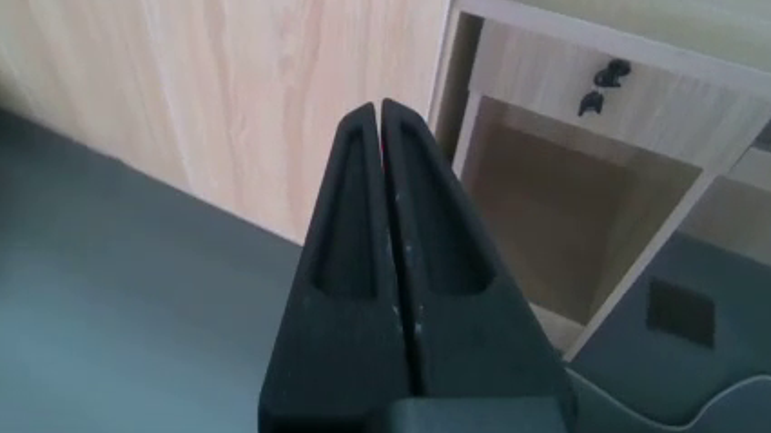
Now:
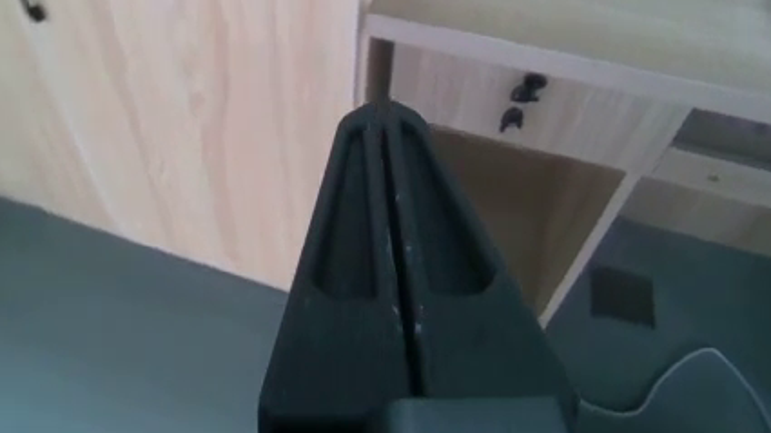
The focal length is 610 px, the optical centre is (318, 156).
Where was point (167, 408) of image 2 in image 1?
[220, 358]
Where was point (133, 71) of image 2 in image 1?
[229, 31]
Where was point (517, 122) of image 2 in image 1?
[597, 107]
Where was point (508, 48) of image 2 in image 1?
[598, 31]
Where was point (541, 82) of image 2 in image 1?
[625, 69]
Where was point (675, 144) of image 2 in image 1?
[758, 144]
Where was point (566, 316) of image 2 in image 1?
[617, 325]
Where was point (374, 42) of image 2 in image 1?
[464, 17]
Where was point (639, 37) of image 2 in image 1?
[731, 33]
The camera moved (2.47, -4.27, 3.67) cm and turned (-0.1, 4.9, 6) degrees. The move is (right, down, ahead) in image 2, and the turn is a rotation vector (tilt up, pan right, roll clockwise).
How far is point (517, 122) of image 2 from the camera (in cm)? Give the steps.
In image 1: (597, 107)
Lens distortion: small
With the camera's turn undone = (597, 107) rotated by (0.1, -4.9, -6) degrees = (530, 82)
Disparity in y = 82 - 122 = -40 px
Pixels from centre = 82 - 156 = -74 px
Depth = (focal length · move down - pixels from centre · move ahead) / disparity = (610 · (-4.27) - (-74) · 3.67) / (-40) = (-2604.7 - (-271.58)) / (-40) = -2333.12 / (-40) = 58.3 cm
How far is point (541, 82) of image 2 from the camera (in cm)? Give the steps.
In image 1: (625, 69)
Lens distortion: small
With the camera's turn undone = (625, 69) rotated by (0.1, -4.9, -6) degrees = (552, 43)
Disparity in y = 43 - 82 = -39 px
Pixels from centre = 43 - 156 = -113 px
Depth = (focal length · move down - pixels from centre · move ahead) / disparity = (610 · (-4.27) - (-113) · 3.67) / (-39) = (-2604.7 - (-414.71)) / (-39) = -2189.99 / (-39) = 56.2 cm
